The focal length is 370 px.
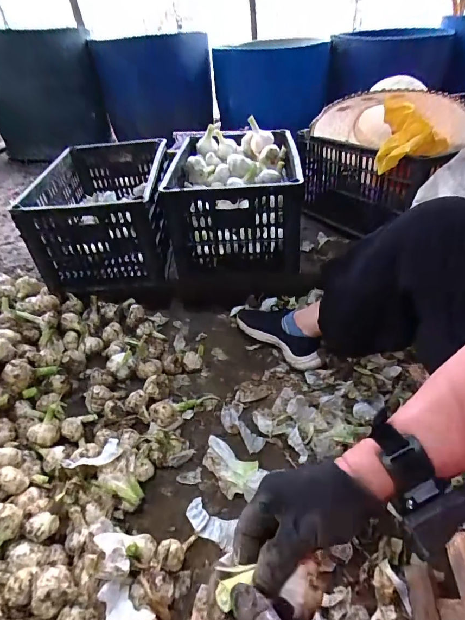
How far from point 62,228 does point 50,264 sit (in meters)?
0.114

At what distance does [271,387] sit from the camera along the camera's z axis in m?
0.751

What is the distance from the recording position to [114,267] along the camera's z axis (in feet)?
2.924

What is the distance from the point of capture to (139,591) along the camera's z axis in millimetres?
472

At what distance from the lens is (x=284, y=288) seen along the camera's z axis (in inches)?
36.88

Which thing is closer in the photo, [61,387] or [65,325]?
[61,387]

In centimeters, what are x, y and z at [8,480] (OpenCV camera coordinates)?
(-33.5, 25.5, 55.5)

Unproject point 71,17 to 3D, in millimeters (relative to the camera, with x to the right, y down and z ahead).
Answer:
(-820, -1494, 1924)

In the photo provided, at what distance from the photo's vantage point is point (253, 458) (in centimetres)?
64.3

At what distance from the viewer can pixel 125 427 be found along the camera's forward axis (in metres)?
0.681

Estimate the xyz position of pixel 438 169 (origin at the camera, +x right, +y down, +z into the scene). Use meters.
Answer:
(0.413, -0.282, 0.731)

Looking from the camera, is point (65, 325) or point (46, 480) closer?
point (46, 480)

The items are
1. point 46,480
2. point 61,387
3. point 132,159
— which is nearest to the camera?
point 46,480

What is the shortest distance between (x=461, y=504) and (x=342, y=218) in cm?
87.1

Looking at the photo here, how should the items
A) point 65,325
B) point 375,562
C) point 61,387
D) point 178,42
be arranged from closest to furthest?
point 375,562
point 61,387
point 65,325
point 178,42

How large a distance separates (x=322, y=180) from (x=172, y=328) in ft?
1.971

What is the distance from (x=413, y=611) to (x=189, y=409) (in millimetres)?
450

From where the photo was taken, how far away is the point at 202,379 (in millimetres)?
782

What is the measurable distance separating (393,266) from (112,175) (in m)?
0.914

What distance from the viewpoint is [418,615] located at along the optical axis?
1.493ft

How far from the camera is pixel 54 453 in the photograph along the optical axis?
2.017 feet

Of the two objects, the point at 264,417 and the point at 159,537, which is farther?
the point at 264,417

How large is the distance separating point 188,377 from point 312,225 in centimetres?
60.8
